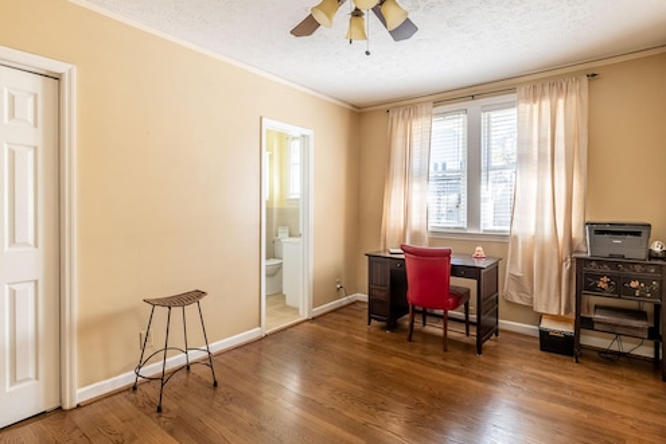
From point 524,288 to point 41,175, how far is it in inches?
162

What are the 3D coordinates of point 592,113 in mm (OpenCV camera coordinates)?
(2426, -1015, 3235)

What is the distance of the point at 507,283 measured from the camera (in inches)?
145

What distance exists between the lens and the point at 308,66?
3371mm

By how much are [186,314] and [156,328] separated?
0.81 feet

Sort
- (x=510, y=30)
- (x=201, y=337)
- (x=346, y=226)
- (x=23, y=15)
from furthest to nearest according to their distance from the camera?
(x=346, y=226), (x=201, y=337), (x=510, y=30), (x=23, y=15)

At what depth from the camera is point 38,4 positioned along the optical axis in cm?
212

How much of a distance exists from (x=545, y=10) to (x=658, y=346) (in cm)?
283

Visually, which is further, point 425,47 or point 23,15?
point 425,47

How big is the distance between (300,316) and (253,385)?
1.59 meters

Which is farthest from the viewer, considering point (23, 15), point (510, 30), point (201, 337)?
point (201, 337)

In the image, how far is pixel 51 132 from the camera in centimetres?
224

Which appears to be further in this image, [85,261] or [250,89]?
[250,89]

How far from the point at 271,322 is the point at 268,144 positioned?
2.69 m

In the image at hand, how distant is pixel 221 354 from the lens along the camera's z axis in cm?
318

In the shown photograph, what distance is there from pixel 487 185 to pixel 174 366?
11.5 feet

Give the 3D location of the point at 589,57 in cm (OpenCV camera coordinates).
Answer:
(232, -149, 310)

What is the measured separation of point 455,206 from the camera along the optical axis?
4.13 metres

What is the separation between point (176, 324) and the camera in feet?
9.59

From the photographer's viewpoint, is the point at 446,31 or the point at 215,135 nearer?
the point at 446,31

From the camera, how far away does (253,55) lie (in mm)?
3153

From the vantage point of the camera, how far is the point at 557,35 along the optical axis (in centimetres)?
271

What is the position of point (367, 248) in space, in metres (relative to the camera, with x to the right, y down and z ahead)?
(0.49, 0.36, 4.94)
